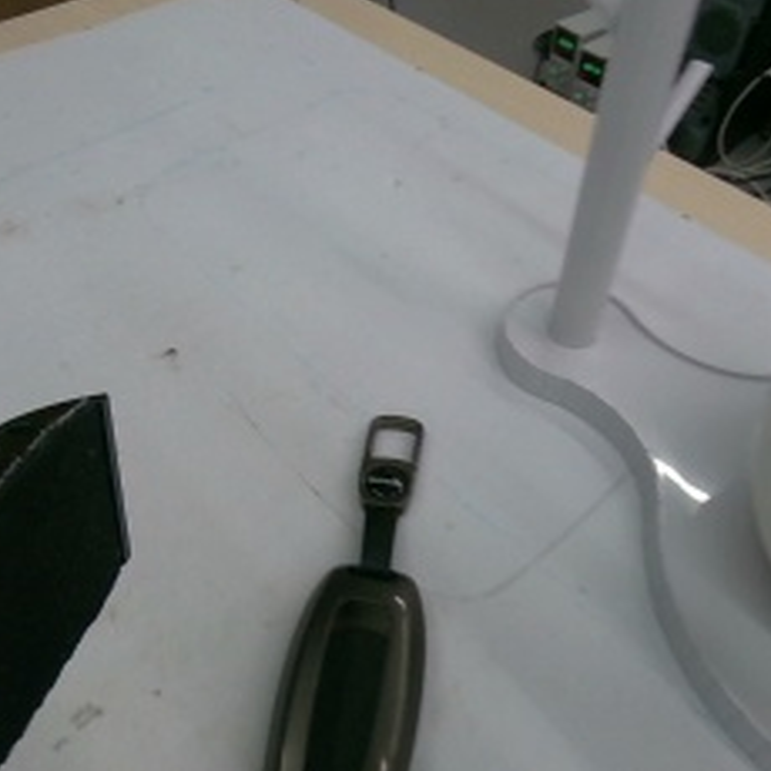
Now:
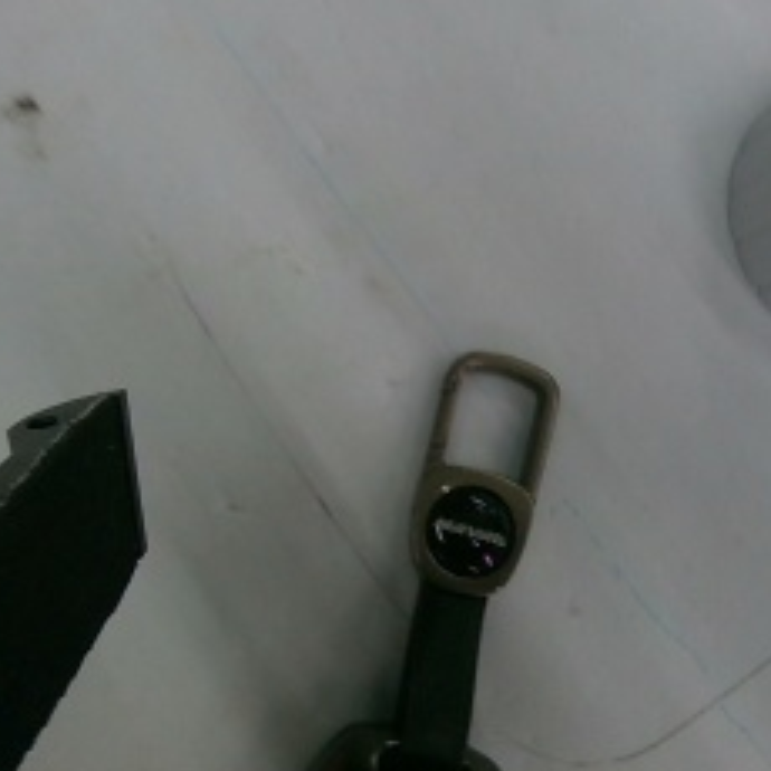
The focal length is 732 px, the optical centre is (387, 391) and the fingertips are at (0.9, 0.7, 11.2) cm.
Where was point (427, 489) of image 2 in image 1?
[364, 471]
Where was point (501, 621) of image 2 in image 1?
[411, 534]
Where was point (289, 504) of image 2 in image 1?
[299, 493]
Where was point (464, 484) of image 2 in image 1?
[381, 465]
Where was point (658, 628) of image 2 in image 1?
[496, 531]
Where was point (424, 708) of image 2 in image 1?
[370, 555]
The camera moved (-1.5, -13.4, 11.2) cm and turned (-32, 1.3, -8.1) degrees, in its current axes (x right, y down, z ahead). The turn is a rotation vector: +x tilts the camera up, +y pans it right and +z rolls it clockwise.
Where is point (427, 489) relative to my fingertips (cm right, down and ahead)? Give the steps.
Match in image 1: (364, 471)
Lens distortion: small
Corrected for the turn = (364, 471) rotated by (32, -1.3, 8.1) degrees = (363, 33)
Shift in y = 33 - 489 = -456 px
Pixels from centre = 33 - 391 = -358 px
Depth = (focal length * move down - pixels from centre * move ahead) / shift = (732 * (-13.4) - (-358) * 11.2) / (-456) = (-9808.8 - (-4009.6)) / (-456) = -5799.2 / (-456) = 12.7 cm
Right of the camera = (x - centre x) * depth / focal length = (427 - 387) * 12.7 / 732 = 0.7 cm
Down from the camera = (y - centre y) * depth / focal length = (489 - 391) * 12.7 / 732 = 1.7 cm
From the fingertips = (right, down, depth) - fingertips = (0.7, 1.7, 12.7) - (0.9, 0.7, 11.2) = (-0.2, 1.0, 1.5) cm
Would the fingertips close on that exact spot? maybe
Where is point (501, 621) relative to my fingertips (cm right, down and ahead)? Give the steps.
Match in image 1: (411, 534)
Lens distortion: small
Corrected for the turn = (411, 534) rotated by (32, -1.3, 8.1) degrees = (404, 113)
Shift in y = 113 - 621 = -508 px
Pixels from centre = 113 - 391 = -278 px
Depth = (focal length * move down - pixels from centre * move ahead) / shift = (732 * (-13.4) - (-278) * 11.2) / (-508) = (-9808.8 - (-3113.6)) / (-508) = -6695.2 / (-508) = 13.2 cm
Right of the camera = (x - centre x) * depth / focal length = (501 - 387) * 13.2 / 732 = 2.1 cm
Down from the camera = (y - centre y) * depth / focal length = (621 - 391) * 13.2 / 732 = 4.1 cm
From the fingertips = (right, down, depth) - fingertips = (2.1, 4.1, 13.2) - (0.9, 0.7, 11.2) = (1.2, 3.4, 2.0) cm
Would the fingertips close on that exact spot? no
